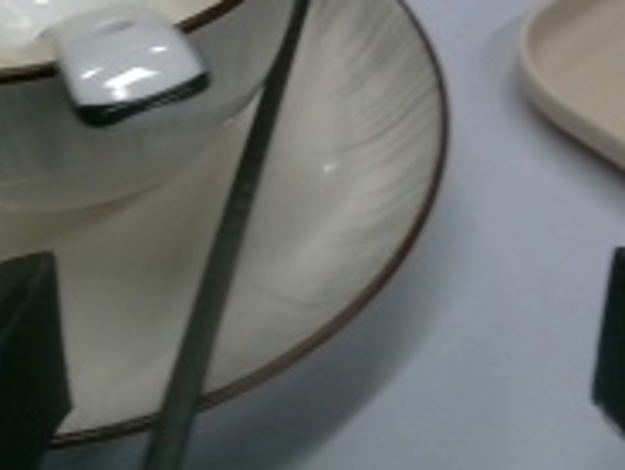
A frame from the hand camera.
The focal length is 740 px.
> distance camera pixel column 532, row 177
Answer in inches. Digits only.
8.1
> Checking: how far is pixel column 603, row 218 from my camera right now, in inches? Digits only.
7.8
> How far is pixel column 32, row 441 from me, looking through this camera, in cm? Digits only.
8.0
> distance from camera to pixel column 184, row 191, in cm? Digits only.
18.6
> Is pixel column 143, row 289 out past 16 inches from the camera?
No.
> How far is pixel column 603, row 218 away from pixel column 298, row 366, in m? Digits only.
0.092
